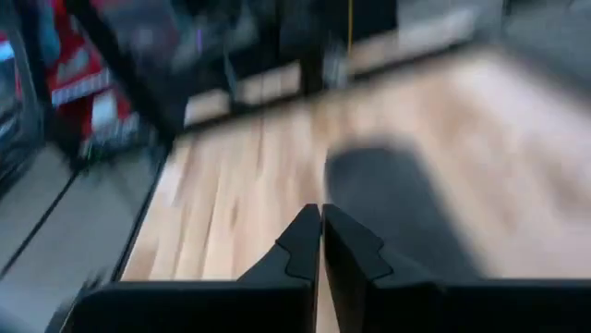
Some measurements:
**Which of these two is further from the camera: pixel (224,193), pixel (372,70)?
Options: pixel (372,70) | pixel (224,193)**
pixel (372,70)

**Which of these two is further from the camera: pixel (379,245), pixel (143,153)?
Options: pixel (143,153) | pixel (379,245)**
pixel (143,153)

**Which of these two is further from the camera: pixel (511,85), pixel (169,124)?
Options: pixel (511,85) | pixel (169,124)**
pixel (169,124)

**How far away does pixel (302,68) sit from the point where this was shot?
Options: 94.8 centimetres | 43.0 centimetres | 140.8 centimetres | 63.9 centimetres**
63.9 centimetres

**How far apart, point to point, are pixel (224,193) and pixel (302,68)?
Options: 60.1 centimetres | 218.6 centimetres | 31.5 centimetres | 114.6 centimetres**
31.5 centimetres

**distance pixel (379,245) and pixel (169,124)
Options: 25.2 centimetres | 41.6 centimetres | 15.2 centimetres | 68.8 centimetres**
68.8 centimetres

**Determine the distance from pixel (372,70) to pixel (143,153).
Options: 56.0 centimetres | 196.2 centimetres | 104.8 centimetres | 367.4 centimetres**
56.0 centimetres

